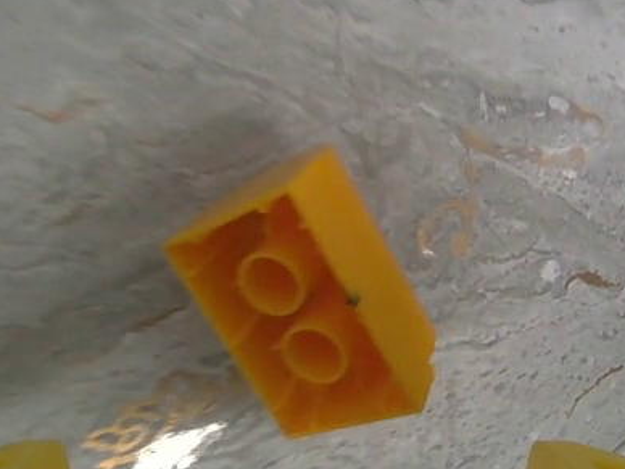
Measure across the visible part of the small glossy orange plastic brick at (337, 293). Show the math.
Physical size ≈ 3.6 cm
Opposite edges: (232, 352), (395, 261)
Apparent size = √((395 − 232)² + (352 − 261)²) = 187 px
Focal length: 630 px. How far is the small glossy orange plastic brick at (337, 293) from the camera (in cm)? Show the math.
Depth = focal length × physical size ÷ apparent size = 630 × 3.6 ÷ 187 = 12.1 cm
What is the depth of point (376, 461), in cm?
15.1
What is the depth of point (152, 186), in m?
0.132
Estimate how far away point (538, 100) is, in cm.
15.2
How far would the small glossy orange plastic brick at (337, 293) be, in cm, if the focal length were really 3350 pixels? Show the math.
Depth = focal length × physical size ÷ apparent size = 3350 × 3.6 ÷ 187 = 64.5 cm
